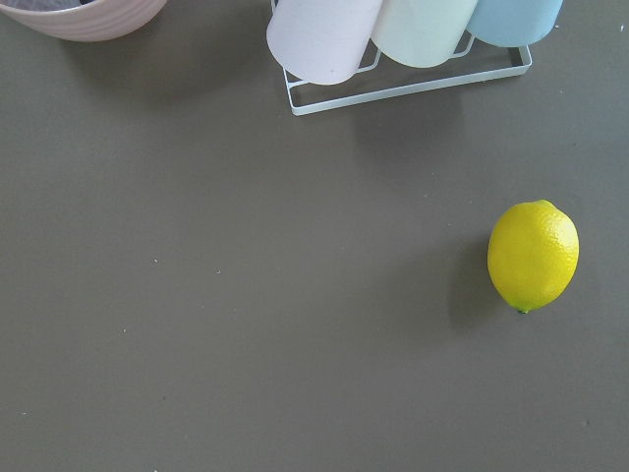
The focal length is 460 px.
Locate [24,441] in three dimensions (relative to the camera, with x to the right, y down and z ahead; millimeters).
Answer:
(-247, 172, 386)

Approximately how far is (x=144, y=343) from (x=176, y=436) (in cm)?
8.2

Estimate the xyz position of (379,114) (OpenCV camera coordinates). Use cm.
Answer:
(6.1, -11.8, 43.3)

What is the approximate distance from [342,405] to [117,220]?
0.260 m

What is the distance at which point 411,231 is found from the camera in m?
0.410

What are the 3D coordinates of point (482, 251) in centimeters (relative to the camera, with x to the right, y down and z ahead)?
(14.8, 1.1, 40.5)

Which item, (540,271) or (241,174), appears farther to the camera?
(241,174)

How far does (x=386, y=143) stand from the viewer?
0.427 metres

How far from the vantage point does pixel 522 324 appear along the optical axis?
39.1 centimetres

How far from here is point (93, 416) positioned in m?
0.388

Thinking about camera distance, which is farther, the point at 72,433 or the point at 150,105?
the point at 150,105

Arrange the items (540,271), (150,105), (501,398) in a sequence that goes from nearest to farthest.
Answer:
(540,271) < (501,398) < (150,105)

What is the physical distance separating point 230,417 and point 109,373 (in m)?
0.112

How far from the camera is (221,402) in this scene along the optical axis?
15.23 inches

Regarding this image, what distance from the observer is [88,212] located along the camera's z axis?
423 mm

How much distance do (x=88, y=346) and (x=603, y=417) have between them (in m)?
0.440

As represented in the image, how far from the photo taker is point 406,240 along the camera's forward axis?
409 mm

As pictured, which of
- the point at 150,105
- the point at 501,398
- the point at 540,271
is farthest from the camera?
the point at 150,105

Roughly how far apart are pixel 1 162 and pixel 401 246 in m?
0.386

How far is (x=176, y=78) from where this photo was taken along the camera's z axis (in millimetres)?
446

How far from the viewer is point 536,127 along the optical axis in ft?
1.397

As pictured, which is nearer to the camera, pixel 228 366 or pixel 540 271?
pixel 540 271
